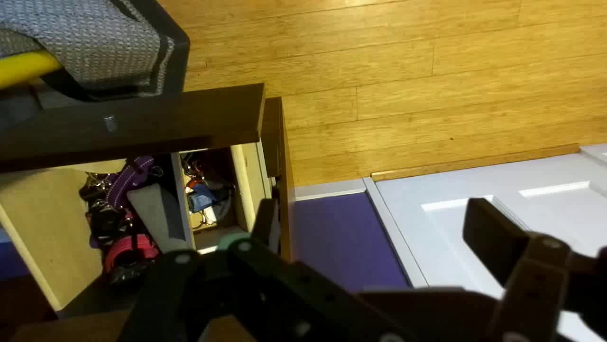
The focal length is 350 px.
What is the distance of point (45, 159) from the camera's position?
36.5cm

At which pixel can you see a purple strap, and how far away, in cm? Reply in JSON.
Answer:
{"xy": [124, 187], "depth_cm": 52.8}

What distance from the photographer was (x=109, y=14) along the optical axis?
3.511 ft

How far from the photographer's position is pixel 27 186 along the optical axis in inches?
17.73

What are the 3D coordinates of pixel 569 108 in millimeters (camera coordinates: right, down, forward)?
(1113, -276, 1473)

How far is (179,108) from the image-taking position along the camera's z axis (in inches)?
19.56

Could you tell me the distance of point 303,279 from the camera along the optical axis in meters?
0.091

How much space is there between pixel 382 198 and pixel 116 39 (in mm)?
1087

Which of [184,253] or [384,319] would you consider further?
[184,253]

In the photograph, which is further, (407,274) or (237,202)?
(407,274)

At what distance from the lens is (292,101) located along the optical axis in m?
1.378

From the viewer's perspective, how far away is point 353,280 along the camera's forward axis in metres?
1.043

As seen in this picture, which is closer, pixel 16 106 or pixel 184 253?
pixel 184 253

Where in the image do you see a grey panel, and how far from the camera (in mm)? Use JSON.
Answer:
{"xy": [151, 213], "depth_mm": 525}

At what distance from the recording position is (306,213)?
138.5cm

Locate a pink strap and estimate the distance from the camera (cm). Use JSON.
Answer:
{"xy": [124, 245], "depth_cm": 55.4}

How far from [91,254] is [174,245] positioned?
14.7cm

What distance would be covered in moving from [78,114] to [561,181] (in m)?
1.646

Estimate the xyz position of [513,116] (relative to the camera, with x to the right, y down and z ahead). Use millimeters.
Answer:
(880, -241, 1477)

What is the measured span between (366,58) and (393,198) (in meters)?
0.564
